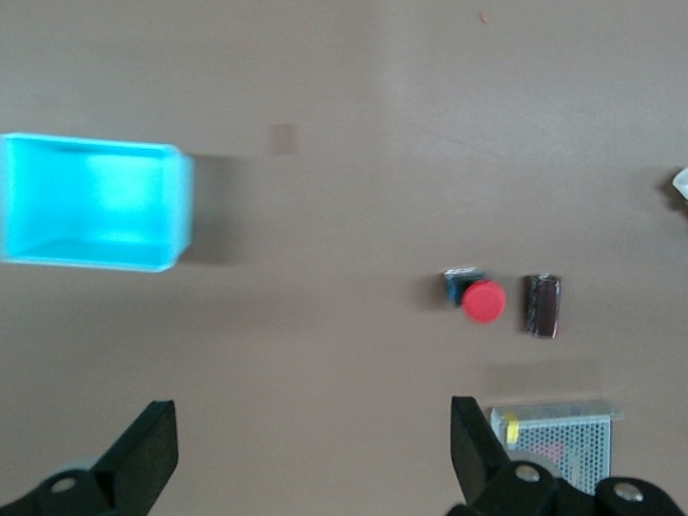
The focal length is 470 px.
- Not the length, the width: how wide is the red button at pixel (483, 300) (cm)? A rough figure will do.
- Around 4 cm, I'd say.
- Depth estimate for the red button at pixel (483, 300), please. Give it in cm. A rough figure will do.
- I'd say 42 cm.
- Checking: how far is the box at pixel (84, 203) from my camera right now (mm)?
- That's 461 mm.
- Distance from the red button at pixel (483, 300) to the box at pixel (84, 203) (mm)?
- 398 mm
